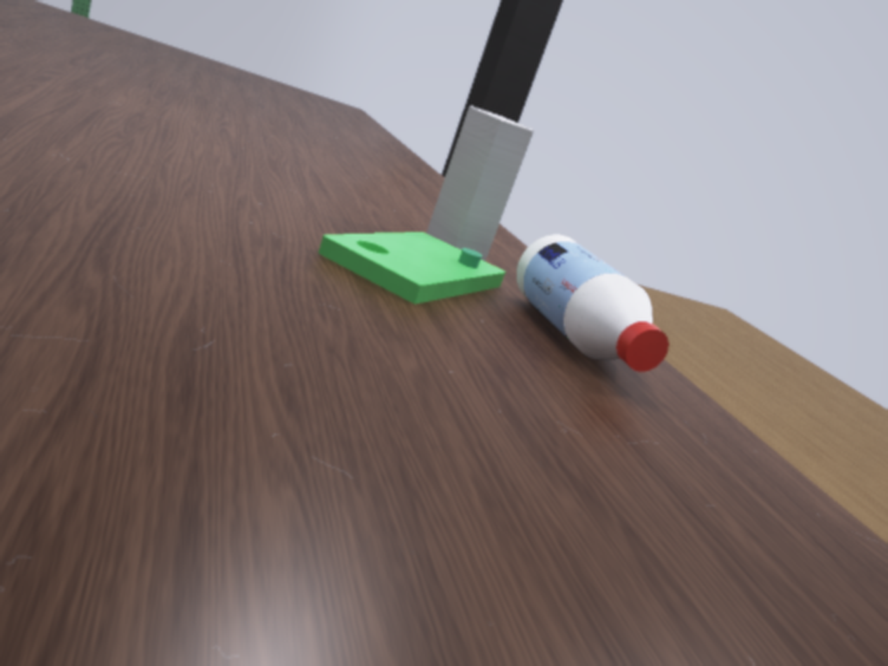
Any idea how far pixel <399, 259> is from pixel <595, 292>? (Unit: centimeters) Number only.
14.0
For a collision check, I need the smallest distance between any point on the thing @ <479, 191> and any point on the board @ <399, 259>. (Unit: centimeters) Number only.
1.0
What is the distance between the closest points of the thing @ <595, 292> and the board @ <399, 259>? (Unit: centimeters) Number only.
1.6
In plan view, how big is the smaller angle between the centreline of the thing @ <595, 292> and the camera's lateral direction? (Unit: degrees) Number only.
73
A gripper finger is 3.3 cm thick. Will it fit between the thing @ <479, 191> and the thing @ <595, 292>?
Yes.
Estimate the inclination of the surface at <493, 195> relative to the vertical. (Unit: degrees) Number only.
0
